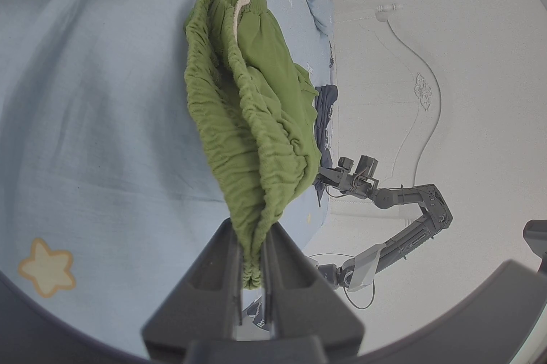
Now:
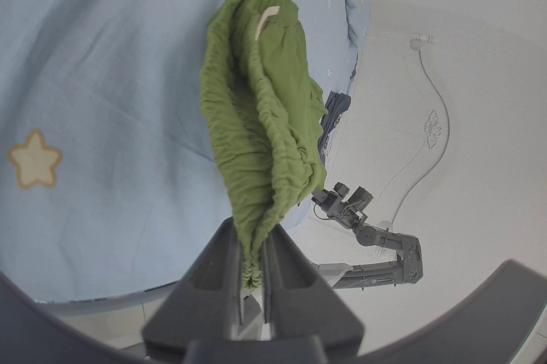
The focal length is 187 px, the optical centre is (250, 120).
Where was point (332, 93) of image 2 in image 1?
[318, 88]
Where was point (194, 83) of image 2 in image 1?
[183, 133]
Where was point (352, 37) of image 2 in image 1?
[320, 28]
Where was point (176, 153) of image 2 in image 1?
[186, 210]
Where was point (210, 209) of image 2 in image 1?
hidden
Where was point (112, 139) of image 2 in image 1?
[116, 221]
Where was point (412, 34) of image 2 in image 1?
[375, 7]
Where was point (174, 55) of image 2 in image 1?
[153, 111]
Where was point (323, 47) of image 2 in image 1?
[297, 47]
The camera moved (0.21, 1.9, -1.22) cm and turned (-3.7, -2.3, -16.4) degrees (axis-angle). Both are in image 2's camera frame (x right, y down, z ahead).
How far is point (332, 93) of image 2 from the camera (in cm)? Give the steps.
Match in image 1: (318, 88)
Lens distortion: small
Corrected for the turn = (318, 88) rotated by (3.7, 2.3, 16.4) degrees = (335, 97)
Parallax in y = 97 - 93 = 4 px, too small to triangulate
Depth by eye ≈ 68.1 cm
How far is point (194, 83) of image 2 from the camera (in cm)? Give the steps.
Match in image 1: (183, 133)
Lens distortion: small
Corrected for the turn = (183, 133) rotated by (3.7, 2.3, 16.4) degrees = (192, 103)
Parallax in y = 103 - 83 = 20 px
Pixels from centre = 103 - 120 = -17 px
Depth = (focal length * move down - pixels from centre * move ahead) / parallax = (187 * 1.9 - (-17) * (-1.22)) / 20 = (355.3 - 20.74) / 20 = 334.56 / 20 = 16.7 cm
